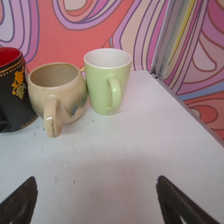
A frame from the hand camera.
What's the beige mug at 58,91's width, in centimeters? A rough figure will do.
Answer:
The beige mug at 58,91: about 9 centimeters.
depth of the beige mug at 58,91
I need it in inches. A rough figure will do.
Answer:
The depth is 7 inches.
